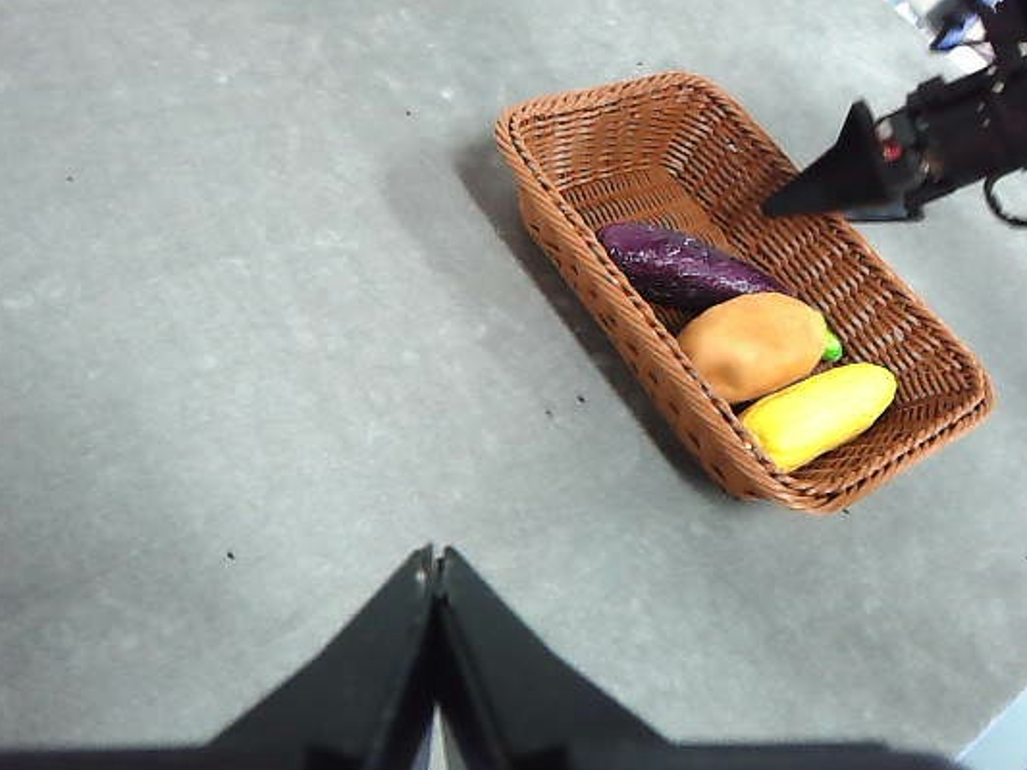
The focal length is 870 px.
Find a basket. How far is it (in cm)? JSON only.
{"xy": [661, 149], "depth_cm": 62.0}
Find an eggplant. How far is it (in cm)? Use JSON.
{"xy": [675, 268], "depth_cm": 51.5}
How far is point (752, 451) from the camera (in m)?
0.419
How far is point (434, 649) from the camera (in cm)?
11.3
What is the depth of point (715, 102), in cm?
58.5
